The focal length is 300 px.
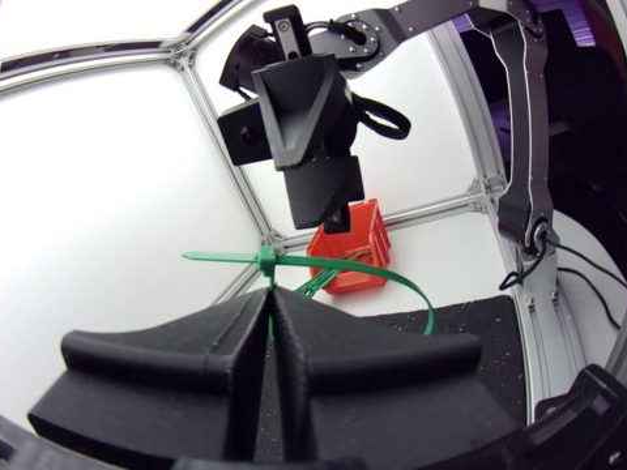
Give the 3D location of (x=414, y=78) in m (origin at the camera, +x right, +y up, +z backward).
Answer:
(0.266, 0.378, -0.635)

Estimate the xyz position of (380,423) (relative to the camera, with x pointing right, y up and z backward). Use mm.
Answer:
(11, -28, -37)

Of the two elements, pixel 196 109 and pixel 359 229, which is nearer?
pixel 359 229

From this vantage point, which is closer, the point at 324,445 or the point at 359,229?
the point at 324,445

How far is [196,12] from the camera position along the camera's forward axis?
23.92 inches

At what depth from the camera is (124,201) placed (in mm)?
599

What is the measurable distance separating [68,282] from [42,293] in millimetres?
66

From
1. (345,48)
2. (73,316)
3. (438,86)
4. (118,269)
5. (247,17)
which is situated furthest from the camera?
(247,17)

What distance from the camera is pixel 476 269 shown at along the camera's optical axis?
1.700 feet

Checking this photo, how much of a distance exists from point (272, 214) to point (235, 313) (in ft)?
3.058

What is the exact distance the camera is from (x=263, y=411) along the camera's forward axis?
1.289ft

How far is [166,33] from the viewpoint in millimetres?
631

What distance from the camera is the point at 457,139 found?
67.2cm

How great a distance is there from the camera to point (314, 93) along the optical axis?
154mm

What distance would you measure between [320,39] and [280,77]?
114 mm

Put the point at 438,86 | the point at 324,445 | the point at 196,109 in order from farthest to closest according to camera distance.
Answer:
the point at 196,109, the point at 438,86, the point at 324,445

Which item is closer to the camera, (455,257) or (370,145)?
(455,257)

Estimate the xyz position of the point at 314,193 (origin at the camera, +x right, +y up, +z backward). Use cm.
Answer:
(0.1, 2.6, -19.0)

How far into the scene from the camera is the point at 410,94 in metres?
0.660

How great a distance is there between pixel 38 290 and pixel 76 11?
59.0cm

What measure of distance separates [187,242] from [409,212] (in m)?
0.615

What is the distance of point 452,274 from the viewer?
1.780 ft

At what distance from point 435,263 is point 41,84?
98.8 centimetres
